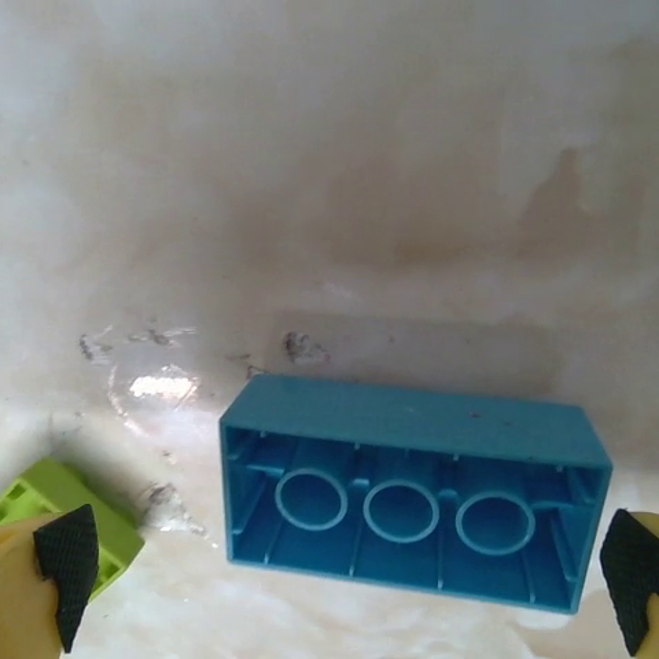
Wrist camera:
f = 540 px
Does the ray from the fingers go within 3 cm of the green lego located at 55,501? No.
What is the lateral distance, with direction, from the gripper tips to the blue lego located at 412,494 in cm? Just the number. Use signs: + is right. 1.2
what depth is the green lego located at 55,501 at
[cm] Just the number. 11.9
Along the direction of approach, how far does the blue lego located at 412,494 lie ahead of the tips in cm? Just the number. 0.8
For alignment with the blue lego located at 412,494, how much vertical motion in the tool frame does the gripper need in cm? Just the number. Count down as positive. -0.3
